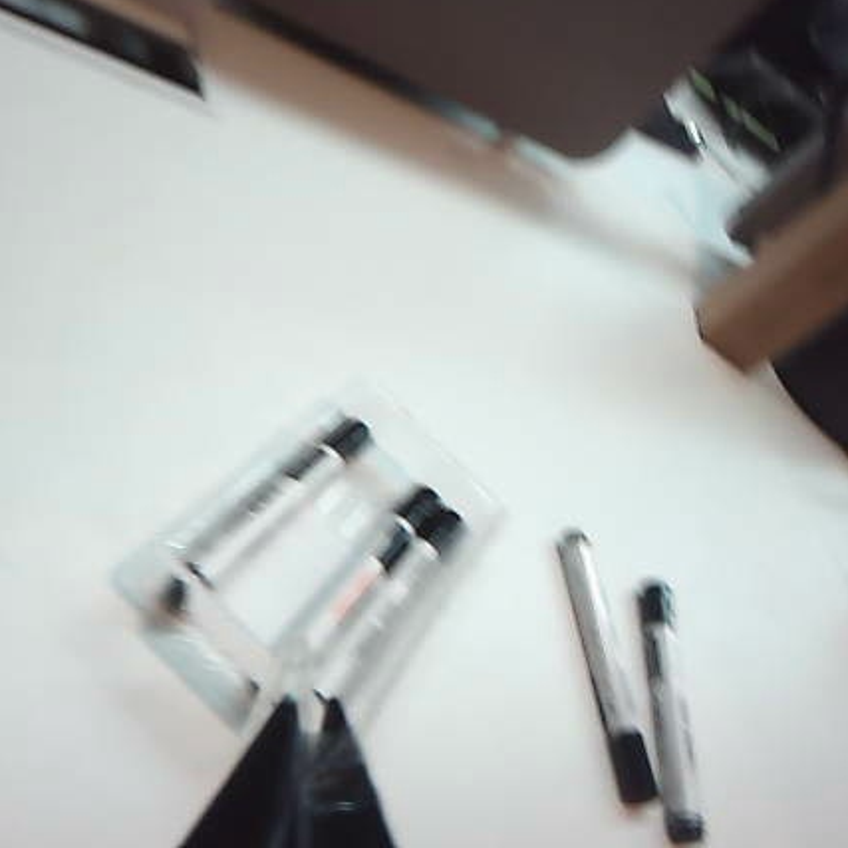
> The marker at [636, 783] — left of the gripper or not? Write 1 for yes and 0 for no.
0
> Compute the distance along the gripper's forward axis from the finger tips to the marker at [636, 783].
Approx. 8 in
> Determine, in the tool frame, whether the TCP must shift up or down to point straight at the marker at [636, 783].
Down
